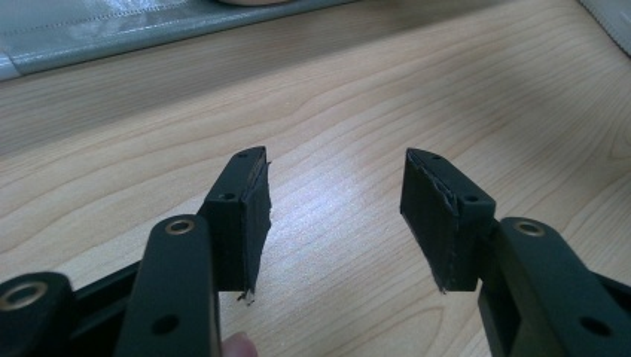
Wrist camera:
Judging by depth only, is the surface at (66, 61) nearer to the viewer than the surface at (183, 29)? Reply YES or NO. YES
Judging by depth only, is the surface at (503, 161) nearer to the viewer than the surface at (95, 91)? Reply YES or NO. NO
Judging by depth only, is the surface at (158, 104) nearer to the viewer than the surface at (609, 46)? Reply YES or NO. YES
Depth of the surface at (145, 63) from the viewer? The camera is 0.177 metres from the surface at (145, 63).
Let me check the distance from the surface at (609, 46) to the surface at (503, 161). Roughly 0.228 metres in a straight line.
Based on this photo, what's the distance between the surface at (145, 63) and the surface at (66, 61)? Around 0.036 metres, point to point.
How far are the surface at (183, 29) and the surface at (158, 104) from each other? Approximately 0.056 metres.
